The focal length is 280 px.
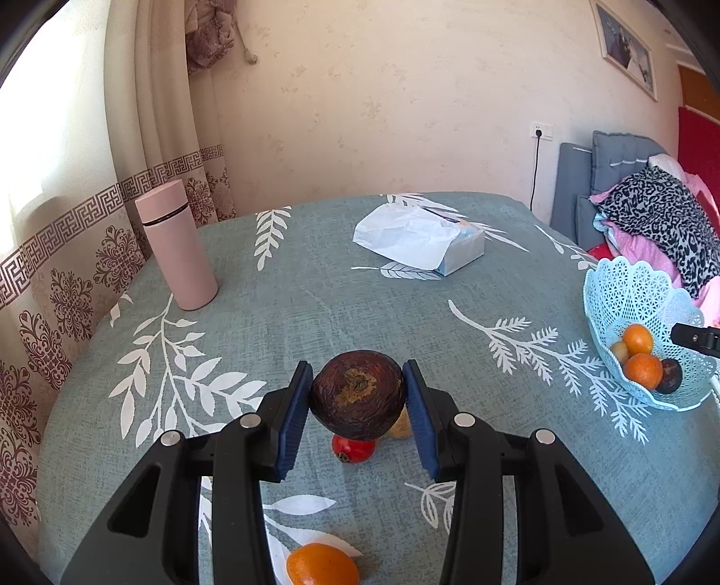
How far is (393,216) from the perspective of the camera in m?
0.34

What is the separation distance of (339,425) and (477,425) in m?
0.05

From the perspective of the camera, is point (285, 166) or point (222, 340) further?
point (285, 166)

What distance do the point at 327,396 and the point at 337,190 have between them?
113.3 cm

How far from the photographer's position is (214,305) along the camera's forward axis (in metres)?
0.32

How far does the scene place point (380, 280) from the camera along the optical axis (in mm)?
333

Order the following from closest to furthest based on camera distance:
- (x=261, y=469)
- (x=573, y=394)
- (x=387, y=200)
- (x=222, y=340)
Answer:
1. (x=261, y=469)
2. (x=573, y=394)
3. (x=222, y=340)
4. (x=387, y=200)

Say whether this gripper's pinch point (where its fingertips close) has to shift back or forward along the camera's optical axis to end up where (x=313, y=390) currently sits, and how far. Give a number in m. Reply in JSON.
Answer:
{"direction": "back", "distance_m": 0.021}

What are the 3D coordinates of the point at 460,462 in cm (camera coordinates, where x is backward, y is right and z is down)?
(-6.1, 2.7, 4.4)

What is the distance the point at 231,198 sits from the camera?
3.283ft

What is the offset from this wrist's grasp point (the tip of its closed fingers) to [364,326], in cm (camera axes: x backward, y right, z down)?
(-14.4, 0.8, -0.5)

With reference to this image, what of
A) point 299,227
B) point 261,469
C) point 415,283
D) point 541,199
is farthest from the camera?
point 541,199

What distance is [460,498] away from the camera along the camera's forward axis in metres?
0.05

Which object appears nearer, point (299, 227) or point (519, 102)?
point (299, 227)

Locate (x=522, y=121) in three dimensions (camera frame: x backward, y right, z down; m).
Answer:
(-1.001, 0.833, -0.884)

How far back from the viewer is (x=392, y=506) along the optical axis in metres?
0.14

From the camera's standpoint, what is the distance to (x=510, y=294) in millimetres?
296

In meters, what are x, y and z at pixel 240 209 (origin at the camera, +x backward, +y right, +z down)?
(-1.088, -0.506, -0.382)

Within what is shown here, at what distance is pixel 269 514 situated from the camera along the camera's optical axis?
136 millimetres

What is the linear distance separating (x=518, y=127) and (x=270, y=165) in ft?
3.94

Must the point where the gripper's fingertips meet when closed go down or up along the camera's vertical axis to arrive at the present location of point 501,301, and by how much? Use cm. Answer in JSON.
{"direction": "up", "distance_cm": 3.0}

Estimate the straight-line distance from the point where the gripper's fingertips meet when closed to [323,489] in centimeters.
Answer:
10.1

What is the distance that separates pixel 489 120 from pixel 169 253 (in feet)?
4.46

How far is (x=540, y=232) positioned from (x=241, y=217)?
0.56m

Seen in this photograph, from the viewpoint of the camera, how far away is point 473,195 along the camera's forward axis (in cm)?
50.8

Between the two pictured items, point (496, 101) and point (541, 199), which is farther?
point (541, 199)

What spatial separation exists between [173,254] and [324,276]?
19.3 cm
